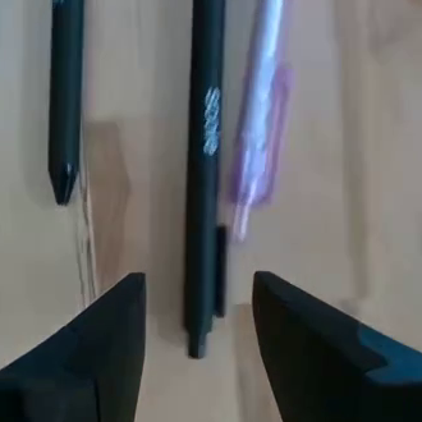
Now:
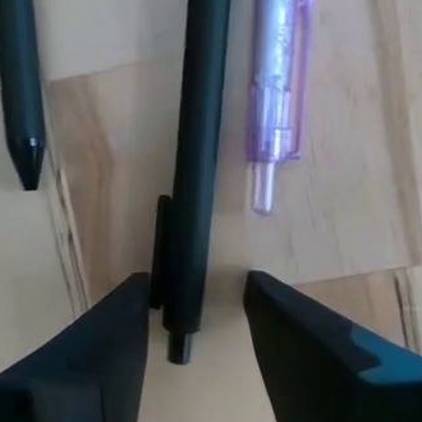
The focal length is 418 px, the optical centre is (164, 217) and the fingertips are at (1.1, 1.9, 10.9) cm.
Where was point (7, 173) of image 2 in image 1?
[45, 191]
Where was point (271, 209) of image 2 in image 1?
[244, 240]
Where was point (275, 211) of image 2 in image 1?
[247, 243]
